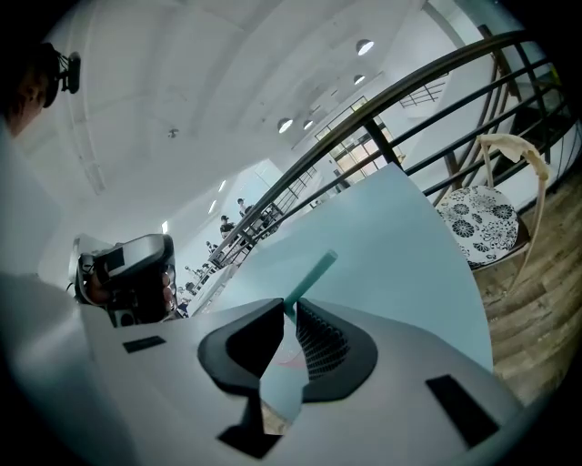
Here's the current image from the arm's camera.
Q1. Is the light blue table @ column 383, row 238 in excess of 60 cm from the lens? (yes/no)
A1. no

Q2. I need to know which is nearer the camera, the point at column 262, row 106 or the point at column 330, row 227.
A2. point at column 330, row 227

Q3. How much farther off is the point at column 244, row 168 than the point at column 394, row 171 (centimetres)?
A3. 388.9

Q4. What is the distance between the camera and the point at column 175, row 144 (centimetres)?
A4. 234.1

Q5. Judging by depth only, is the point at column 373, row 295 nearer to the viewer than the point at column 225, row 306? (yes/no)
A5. yes

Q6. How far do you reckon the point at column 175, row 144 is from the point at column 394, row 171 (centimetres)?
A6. 411.8

